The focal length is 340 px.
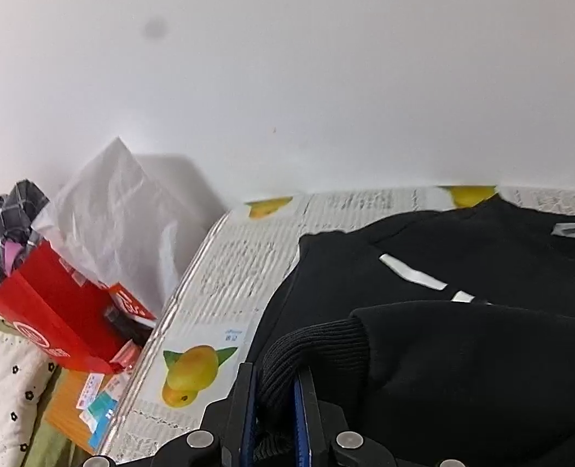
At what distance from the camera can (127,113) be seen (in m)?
0.427

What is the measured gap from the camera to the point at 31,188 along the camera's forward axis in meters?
0.491

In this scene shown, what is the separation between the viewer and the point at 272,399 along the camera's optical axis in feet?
0.317

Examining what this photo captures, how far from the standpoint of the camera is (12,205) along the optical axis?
452mm

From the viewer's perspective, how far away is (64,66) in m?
0.383

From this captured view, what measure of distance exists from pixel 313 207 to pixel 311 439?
34.7cm

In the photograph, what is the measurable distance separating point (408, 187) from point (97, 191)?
0.390 m

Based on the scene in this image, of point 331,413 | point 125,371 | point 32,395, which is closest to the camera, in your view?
point 331,413

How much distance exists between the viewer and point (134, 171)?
40.9 centimetres

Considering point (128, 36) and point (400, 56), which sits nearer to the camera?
point (400, 56)

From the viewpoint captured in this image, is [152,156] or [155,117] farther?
[152,156]

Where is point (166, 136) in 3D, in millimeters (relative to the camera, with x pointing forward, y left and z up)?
(440, 166, 141)

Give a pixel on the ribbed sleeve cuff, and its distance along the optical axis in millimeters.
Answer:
(301,349), 109 millimeters

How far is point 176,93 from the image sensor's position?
0.389 metres

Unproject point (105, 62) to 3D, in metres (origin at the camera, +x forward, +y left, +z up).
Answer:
(0.372, 0.240, 0.247)

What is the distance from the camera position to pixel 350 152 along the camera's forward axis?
1.257ft

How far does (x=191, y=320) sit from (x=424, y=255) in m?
0.235

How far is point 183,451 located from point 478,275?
0.798 ft
